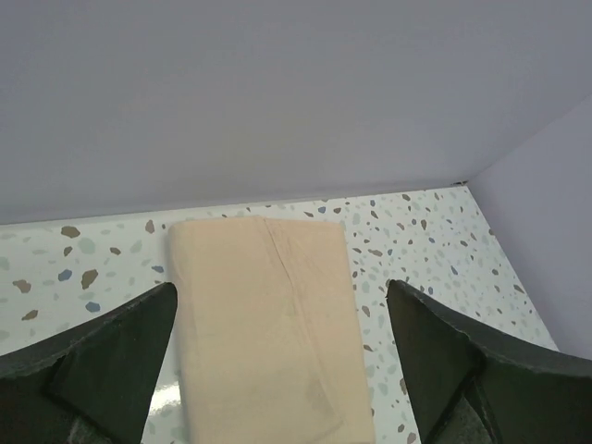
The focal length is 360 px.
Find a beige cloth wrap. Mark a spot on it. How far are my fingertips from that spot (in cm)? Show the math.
Where the fingertips would meet: at (282, 284), depth ≈ 14.8 cm
Beige cloth wrap: at (274, 375), depth ≈ 44.2 cm
Ahead = object depth - fingertip depth = 44.2 - 14.8 = 29.4 cm
Right of the fingertips ≈ -2.6 cm
Down from the fingertips ≈ 16.0 cm
Distance = √(ahead² + right² + down²) = √(29.4² + (-2.6)² + 16.0²) = 33.6 cm
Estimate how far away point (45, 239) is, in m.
0.43
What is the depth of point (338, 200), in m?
0.67
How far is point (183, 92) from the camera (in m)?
0.34
